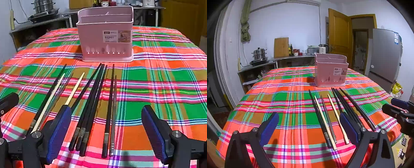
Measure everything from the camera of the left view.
Which is closer: the pink utensil basket seen at (106, 36), the plaid cloth seen at (171, 90)? Answer in a sentence.

The plaid cloth is in front.

Which is closer: the spot at (121, 90), the spot at (131, 111)? Answer in a sentence.

The spot at (131, 111) is in front.

Which is closer: the spot at (148, 89), the spot at (65, 10)? Answer in a sentence.

The spot at (148, 89) is in front.

